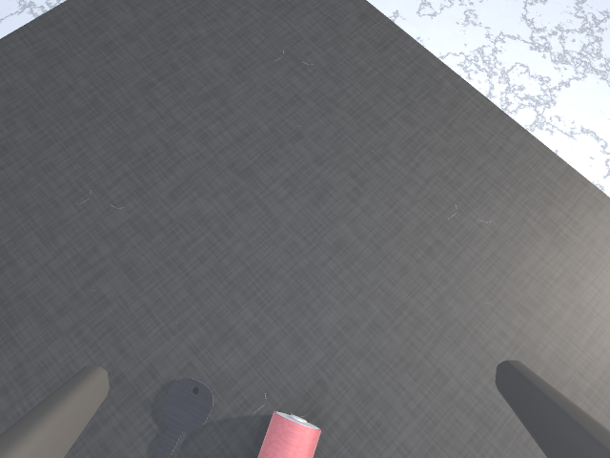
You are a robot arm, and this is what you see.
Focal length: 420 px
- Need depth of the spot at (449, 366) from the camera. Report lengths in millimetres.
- 238 mm.
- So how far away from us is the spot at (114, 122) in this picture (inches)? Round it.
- The depth is 11 in.
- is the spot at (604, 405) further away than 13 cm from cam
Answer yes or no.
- Yes
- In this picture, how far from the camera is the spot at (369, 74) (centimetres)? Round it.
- Estimated at 30 cm.
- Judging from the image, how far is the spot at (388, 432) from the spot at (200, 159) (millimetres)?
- That's roughly 199 mm.
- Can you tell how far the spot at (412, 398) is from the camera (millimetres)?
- That's 232 mm.
